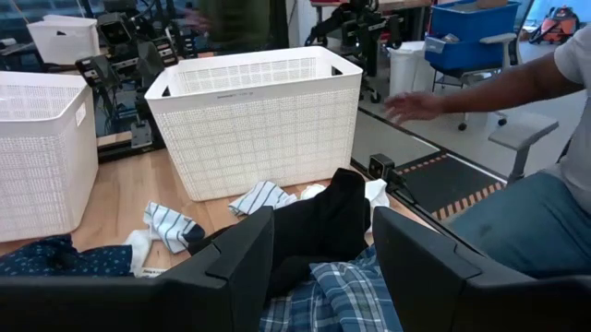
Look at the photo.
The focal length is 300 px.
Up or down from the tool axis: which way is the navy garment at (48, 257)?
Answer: The gripper should go down.
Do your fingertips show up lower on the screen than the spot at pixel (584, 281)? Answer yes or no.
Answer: No.
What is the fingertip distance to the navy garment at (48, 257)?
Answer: Roughly 42.7 cm.
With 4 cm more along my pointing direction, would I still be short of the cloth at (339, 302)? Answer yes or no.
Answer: Yes
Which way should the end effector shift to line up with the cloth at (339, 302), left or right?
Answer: I'd say right.
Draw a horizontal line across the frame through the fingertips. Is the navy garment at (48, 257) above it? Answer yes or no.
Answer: No.
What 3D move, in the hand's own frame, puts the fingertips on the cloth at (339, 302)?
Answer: Shift 2.3 cm to the right, 13.2 cm down and 9.6 cm forward.
